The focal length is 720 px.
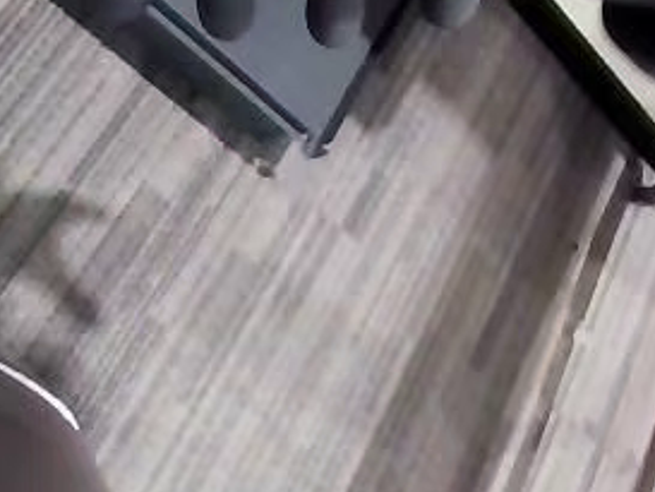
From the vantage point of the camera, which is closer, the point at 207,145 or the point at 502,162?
the point at 207,145

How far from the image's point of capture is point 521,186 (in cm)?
90.1

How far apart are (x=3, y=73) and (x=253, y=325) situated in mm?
319

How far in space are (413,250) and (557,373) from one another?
271 millimetres

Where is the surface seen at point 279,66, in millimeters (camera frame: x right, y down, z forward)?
(-37, -140, 557)

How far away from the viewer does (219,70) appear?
0.535 m

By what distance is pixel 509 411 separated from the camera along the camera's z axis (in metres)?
0.885

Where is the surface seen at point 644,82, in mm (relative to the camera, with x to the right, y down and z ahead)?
(394, -204, 906)

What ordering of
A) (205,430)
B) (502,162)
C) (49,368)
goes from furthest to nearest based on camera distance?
(502,162)
(205,430)
(49,368)

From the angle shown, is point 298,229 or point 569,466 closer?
point 298,229

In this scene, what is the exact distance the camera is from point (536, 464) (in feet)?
2.971

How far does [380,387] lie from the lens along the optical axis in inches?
31.01

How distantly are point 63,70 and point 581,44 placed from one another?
2.053 feet

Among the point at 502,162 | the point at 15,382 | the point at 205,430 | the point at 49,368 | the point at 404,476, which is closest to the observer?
the point at 15,382

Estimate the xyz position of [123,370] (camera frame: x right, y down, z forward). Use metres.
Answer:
(-0.179, 0.109, 0.643)

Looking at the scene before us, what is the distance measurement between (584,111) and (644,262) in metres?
0.230

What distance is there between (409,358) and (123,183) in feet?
1.197

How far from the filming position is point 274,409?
2.366ft

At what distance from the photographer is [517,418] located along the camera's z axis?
890mm

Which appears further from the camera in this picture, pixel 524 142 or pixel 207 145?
pixel 524 142

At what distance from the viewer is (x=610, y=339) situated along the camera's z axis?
0.980m

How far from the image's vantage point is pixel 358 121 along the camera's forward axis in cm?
77.8

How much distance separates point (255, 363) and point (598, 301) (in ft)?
1.639
